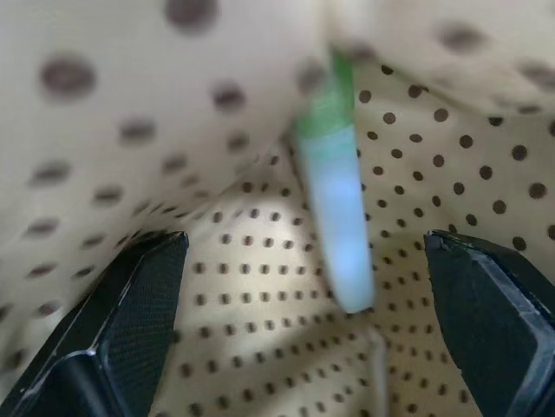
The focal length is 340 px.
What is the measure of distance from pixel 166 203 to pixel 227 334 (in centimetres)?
5.5

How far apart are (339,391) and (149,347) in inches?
3.11

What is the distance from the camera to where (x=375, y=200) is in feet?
0.389

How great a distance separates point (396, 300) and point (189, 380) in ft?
0.254

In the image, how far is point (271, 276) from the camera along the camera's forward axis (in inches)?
4.90

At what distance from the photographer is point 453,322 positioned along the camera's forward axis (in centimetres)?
8.1

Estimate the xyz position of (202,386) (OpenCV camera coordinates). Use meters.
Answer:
(-0.021, 0.053, 0.102)

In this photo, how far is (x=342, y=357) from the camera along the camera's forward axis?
5.06 inches

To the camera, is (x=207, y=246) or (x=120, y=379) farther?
(x=207, y=246)

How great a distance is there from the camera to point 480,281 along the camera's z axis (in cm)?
7.2

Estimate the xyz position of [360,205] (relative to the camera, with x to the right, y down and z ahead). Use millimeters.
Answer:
(27, -1, 108)

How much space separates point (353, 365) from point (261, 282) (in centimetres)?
4.8

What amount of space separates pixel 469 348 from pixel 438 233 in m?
0.030

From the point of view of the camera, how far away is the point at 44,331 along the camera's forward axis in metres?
0.068

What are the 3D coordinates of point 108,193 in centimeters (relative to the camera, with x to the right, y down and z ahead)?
(-3.0, -0.3, 6.2)

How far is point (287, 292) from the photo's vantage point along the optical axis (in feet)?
0.416

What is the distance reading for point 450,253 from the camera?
0.276ft

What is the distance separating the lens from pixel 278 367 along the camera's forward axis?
11.8 cm

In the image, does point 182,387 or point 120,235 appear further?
point 182,387

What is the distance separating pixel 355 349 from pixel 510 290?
76 millimetres
